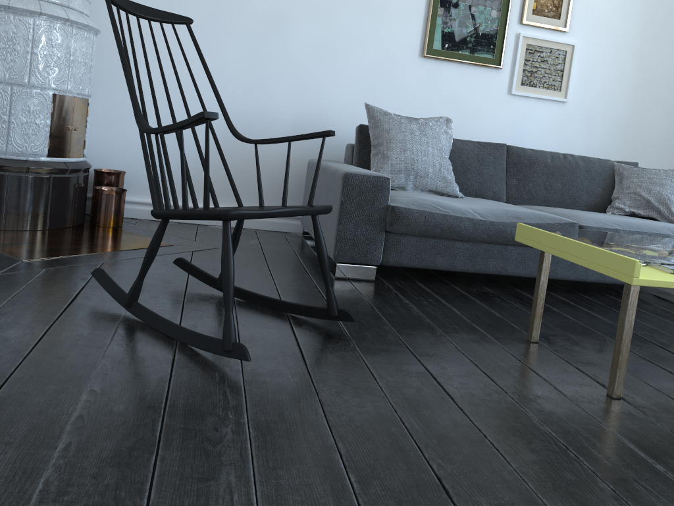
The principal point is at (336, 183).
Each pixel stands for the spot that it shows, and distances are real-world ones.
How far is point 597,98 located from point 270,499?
12.4 ft

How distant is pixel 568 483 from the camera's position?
113 centimetres

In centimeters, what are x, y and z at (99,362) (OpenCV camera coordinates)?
(-58, 44, 142)

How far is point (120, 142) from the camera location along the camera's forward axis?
3420 mm

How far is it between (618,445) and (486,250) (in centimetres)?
141

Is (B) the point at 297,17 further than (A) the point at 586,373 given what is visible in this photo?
Yes

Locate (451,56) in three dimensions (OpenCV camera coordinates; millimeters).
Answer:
(744, -826, 3778)

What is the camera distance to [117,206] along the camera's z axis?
3106 millimetres

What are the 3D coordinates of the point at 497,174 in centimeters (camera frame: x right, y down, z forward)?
(97, -6, 349)

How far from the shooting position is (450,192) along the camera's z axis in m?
3.10

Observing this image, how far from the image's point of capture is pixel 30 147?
274 cm

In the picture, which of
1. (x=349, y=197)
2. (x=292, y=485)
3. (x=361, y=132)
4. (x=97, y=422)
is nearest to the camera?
(x=292, y=485)

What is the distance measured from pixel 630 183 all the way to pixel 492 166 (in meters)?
0.86

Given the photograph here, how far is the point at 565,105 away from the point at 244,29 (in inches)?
87.5

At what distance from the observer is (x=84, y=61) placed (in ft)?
9.61

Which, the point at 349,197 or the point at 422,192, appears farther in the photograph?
the point at 422,192

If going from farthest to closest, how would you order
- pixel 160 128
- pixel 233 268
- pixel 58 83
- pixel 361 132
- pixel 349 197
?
pixel 361 132
pixel 58 83
pixel 349 197
pixel 160 128
pixel 233 268

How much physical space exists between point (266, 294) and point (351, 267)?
1.71ft

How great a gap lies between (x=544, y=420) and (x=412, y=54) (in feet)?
8.93

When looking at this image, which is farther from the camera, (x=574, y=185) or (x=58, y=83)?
(x=574, y=185)

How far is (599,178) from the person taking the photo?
3.62 metres

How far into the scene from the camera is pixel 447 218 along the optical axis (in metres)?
2.62

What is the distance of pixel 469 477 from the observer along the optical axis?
3.65 ft
